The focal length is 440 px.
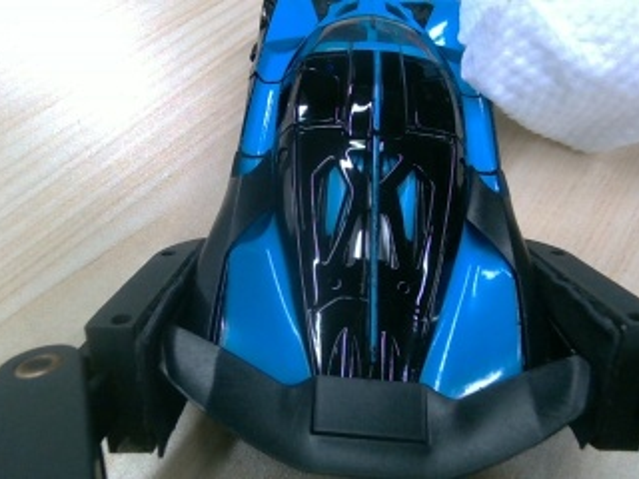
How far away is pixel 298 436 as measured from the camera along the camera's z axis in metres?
0.056

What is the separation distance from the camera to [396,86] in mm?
84

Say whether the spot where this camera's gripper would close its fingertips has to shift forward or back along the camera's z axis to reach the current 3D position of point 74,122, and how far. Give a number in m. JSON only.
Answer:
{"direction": "forward", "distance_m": 0.025}

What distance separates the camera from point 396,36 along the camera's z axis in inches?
3.75

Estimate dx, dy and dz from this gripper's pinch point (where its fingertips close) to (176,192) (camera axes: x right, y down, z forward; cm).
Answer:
(-5.0, -2.1, 1.1)

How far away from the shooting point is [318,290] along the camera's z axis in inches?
2.76

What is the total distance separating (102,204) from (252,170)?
0.061 metres

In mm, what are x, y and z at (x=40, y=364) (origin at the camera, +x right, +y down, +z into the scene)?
(-39, 18, 60)

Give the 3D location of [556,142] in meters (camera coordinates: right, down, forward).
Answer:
(0.075, -0.031, 0.137)

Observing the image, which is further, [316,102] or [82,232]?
[82,232]

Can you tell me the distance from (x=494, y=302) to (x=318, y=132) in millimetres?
43

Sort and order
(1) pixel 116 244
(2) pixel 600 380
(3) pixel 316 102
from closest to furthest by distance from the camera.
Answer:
(2) pixel 600 380
(3) pixel 316 102
(1) pixel 116 244

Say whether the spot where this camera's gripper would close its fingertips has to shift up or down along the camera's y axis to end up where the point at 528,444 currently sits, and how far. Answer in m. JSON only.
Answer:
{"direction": "down", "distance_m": 0.020}

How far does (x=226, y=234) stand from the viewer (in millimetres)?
77

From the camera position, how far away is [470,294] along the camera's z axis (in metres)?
0.071

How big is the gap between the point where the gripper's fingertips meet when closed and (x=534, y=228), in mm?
52

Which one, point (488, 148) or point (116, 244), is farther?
point (116, 244)

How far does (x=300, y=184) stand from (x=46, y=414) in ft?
0.163

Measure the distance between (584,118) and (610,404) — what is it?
0.085 metres

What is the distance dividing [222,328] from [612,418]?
6.0cm

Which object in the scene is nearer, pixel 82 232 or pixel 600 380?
pixel 600 380

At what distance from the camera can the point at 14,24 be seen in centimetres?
16.4

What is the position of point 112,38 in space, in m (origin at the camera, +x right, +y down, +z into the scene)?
(-0.077, -0.075, 0.160)

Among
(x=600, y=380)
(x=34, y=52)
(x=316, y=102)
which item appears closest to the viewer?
(x=600, y=380)

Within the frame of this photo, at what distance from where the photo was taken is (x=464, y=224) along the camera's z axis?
0.077 m

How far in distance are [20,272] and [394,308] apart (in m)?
0.099

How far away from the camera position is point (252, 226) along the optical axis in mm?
77
